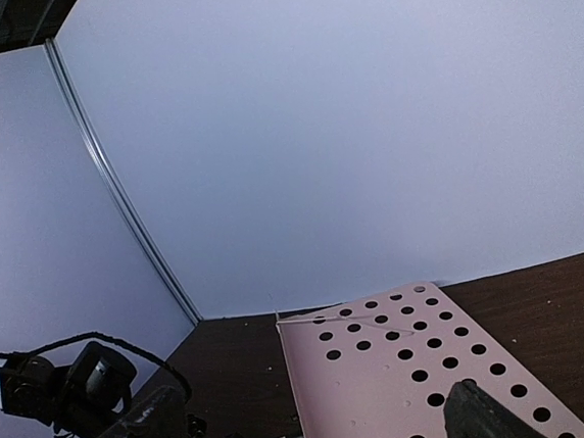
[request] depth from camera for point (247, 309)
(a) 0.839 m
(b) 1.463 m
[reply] a
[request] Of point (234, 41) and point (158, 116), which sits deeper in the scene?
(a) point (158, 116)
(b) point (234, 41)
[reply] a
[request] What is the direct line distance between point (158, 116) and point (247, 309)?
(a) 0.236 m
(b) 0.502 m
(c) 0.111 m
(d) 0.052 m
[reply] b
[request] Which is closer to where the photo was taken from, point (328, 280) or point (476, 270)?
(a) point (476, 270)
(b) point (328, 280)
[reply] a
